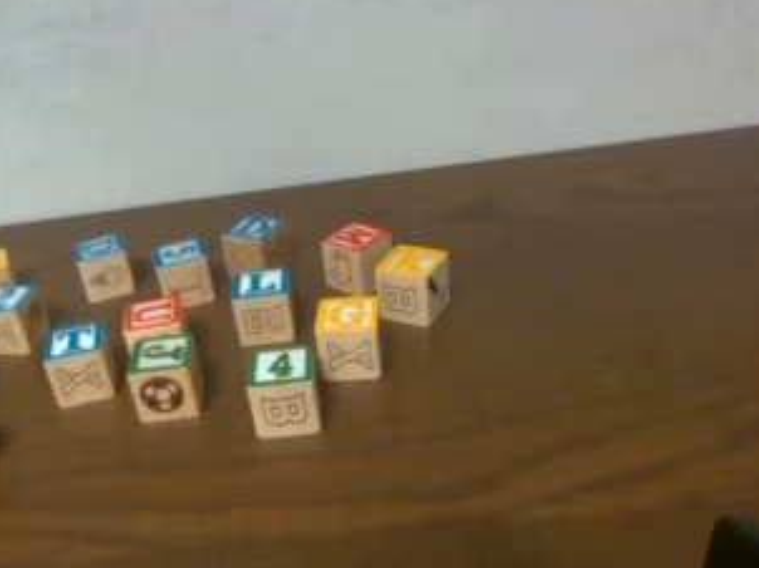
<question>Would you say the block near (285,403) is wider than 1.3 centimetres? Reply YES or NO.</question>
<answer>YES</answer>
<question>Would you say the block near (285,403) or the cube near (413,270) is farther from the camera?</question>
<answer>the cube</answer>
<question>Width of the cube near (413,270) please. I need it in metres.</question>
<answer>0.037 metres</answer>
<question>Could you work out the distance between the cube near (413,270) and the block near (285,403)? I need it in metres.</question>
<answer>0.108 metres</answer>
